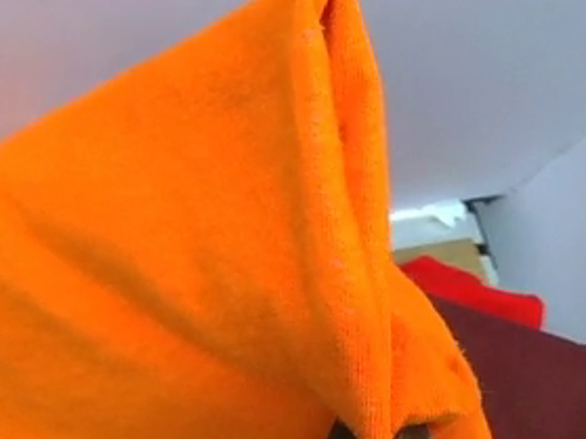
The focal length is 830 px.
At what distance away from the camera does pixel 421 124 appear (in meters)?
0.39

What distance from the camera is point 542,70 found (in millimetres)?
369

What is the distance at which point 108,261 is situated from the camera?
6.21 inches

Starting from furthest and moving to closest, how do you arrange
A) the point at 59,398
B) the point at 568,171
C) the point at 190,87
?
the point at 568,171 → the point at 59,398 → the point at 190,87

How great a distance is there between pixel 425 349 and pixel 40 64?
0.18m

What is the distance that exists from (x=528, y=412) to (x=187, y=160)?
0.968 ft

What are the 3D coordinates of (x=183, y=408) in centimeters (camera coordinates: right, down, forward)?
(-2.1, 3.7, 16.1)

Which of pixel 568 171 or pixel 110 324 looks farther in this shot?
pixel 568 171

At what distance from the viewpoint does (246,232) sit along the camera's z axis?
140mm

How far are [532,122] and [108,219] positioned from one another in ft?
1.03

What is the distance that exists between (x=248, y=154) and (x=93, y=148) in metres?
0.04

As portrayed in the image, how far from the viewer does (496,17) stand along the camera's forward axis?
1.026 feet

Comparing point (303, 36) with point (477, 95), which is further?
point (477, 95)

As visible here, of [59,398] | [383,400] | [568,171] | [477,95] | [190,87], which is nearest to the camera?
[383,400]

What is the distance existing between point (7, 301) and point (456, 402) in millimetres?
94

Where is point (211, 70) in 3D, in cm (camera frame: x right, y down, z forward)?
(-1.3, -2.5, 14.7)

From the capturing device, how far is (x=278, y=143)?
0.14m

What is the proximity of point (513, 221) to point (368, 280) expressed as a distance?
0.41 metres

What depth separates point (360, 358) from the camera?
0.12 m

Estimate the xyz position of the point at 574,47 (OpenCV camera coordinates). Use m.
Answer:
(0.122, -0.075, 0.354)

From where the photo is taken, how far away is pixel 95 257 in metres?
0.16

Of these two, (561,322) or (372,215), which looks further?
(561,322)

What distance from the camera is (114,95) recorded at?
0.524 ft
